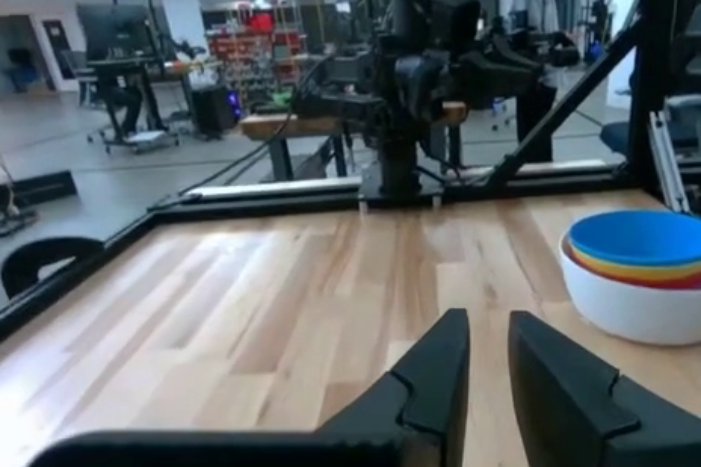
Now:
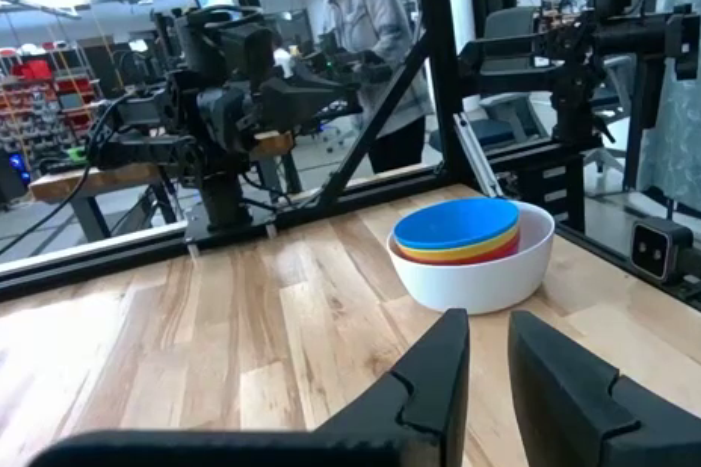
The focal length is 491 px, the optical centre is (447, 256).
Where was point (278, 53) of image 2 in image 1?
[479, 26]
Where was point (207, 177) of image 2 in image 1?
[389, 140]
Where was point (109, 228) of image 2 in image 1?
[292, 169]
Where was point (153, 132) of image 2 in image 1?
[346, 89]
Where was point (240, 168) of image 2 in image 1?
[418, 135]
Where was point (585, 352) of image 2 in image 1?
on the gripper
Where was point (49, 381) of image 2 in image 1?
[230, 302]
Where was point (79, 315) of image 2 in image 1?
[261, 247]
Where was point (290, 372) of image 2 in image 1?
hidden
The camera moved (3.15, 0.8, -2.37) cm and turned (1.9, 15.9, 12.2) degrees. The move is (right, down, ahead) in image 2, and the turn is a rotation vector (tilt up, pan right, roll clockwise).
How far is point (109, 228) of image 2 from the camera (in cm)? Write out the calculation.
In image 1: (292, 169)
Lens distortion: small
Corrected for the turn = (292, 169) rotated by (-1.9, -15.9, -12.2) degrees = (109, 230)
Shift in y = 230 - 228 = 2 px, too small to triangulate
Estimated depth: about 149.5 cm
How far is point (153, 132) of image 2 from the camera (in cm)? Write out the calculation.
In image 1: (346, 89)
Lens distortion: small
Corrected for the turn = (346, 89) rotated by (-1.9, -15.9, -12.2) degrees = (158, 132)
Shift in x = 158 - 153 = 5 px, too small to triangulate
Estimated depth: about 72.9 cm
